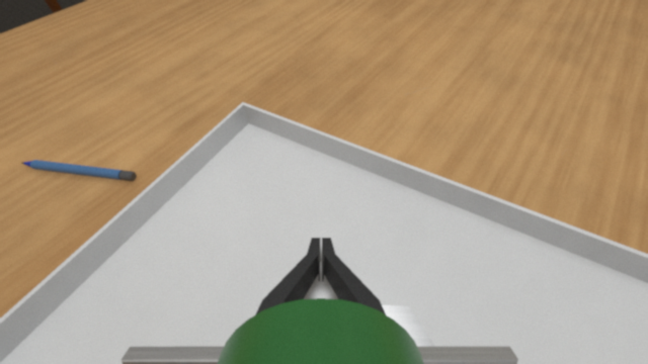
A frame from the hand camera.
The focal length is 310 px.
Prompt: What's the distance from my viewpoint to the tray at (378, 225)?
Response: ~19.3 centimeters

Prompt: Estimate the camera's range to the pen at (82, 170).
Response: ~22.4 centimeters

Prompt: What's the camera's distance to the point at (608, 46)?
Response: ~31.5 centimeters

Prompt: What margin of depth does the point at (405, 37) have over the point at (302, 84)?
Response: ~4.6 centimeters

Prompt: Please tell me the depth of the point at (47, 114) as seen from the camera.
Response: ~27.4 centimeters

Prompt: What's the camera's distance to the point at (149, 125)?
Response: ~26.1 centimeters

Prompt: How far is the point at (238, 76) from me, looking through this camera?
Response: ~30.2 centimeters

